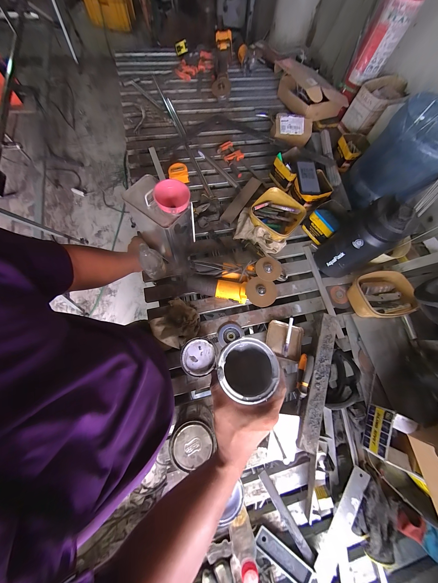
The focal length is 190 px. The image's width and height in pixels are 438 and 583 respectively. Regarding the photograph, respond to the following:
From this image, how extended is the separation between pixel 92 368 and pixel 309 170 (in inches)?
34.69

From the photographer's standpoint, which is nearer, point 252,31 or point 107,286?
point 107,286

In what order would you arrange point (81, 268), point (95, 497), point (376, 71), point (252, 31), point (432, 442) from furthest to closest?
point (252, 31), point (376, 71), point (432, 442), point (81, 268), point (95, 497)

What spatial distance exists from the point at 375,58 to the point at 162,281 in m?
1.20

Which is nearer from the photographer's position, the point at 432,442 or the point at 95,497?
the point at 95,497

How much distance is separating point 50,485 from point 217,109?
4.367 feet

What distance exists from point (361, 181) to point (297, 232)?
0.991ft

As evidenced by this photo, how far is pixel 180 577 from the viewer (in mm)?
245

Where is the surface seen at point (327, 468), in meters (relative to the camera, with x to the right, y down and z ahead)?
(0.295, 0.481, 0.517)

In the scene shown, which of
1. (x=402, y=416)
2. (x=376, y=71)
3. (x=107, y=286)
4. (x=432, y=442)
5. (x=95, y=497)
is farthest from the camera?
(x=107, y=286)

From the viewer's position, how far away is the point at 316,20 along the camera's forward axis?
115.6cm

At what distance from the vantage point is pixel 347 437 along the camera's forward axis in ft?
1.89

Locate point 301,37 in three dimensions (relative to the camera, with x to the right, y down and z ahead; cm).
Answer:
(53.5, -163.9, 123.1)

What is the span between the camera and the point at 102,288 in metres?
1.48

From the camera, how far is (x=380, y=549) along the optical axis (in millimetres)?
467

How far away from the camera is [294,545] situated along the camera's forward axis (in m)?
0.48

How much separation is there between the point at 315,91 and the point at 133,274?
1.45m

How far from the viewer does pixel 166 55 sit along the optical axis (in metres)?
0.99

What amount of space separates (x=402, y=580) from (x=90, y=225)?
7.785 ft

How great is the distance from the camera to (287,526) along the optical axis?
1.621ft

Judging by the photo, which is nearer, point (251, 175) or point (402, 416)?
point (402, 416)

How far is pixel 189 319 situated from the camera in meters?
0.60

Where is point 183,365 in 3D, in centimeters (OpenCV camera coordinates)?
(-9.1, 19.3, 49.4)
